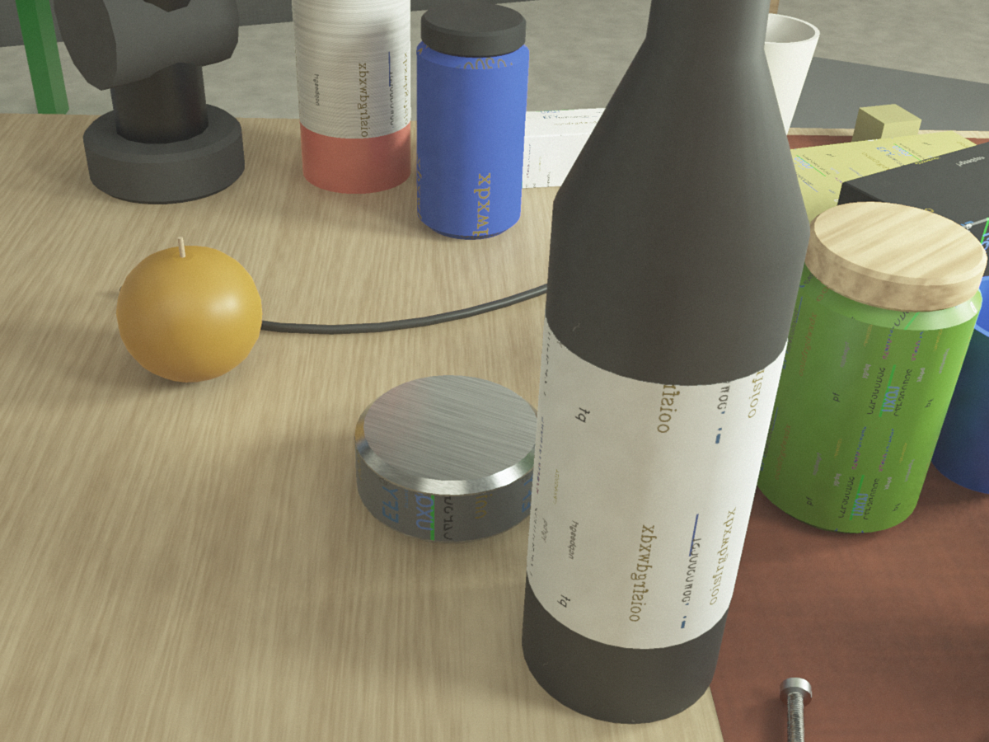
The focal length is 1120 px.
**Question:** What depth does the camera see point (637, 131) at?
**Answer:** 30.2 cm

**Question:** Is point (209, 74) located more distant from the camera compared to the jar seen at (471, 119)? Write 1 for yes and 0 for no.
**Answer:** 1

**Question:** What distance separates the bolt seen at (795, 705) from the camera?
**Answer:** 40.6 cm

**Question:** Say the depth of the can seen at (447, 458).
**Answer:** 47.4 cm

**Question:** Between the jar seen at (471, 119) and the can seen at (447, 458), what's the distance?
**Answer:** 26.4 cm

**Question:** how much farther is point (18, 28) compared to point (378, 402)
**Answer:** 258.4 cm

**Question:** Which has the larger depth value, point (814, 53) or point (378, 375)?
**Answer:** Point (814, 53)

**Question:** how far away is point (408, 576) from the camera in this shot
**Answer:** 46.5 cm

